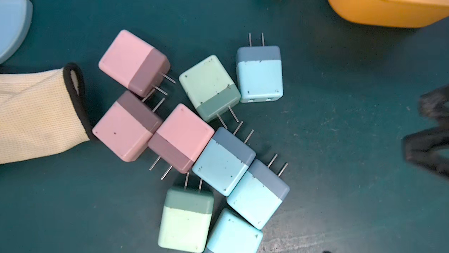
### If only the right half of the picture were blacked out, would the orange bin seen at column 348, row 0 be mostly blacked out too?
yes

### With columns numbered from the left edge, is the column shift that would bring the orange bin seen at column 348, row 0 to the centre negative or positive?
negative

